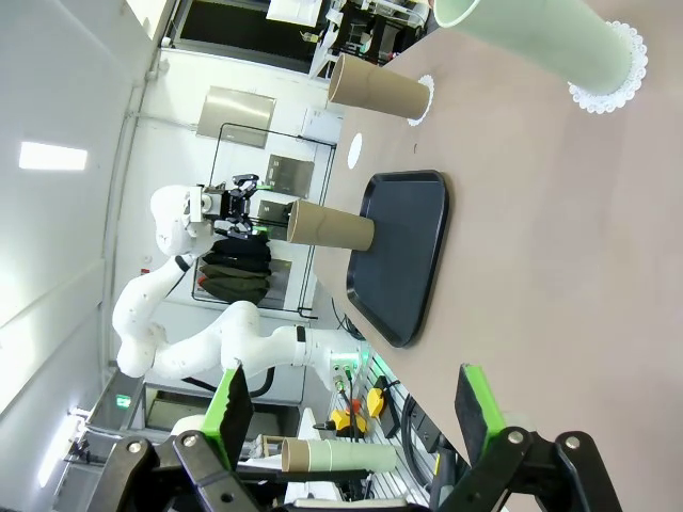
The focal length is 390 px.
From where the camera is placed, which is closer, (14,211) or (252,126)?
(14,211)

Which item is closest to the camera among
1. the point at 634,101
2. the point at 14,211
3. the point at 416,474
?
the point at 634,101

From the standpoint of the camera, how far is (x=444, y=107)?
21.47 inches

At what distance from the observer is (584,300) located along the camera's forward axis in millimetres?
272

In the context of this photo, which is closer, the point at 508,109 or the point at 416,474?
the point at 508,109

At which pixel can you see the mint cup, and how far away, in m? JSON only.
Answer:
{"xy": [534, 37], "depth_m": 0.212}

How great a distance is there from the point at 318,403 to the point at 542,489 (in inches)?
161.11

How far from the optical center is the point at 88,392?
3639 mm

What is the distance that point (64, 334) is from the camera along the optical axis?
2.899 meters

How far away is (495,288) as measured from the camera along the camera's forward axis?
15.25 inches

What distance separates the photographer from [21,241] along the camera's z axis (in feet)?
6.595

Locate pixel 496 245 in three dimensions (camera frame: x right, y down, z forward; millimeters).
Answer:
(165, -25, 395)

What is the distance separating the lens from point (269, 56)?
155.96 inches

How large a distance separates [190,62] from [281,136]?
1.418m

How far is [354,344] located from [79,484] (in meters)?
3.410

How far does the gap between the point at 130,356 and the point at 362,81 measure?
87.6cm

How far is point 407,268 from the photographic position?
0.594 m

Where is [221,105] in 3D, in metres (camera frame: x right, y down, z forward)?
(-1.387, -1.857, 3.962)
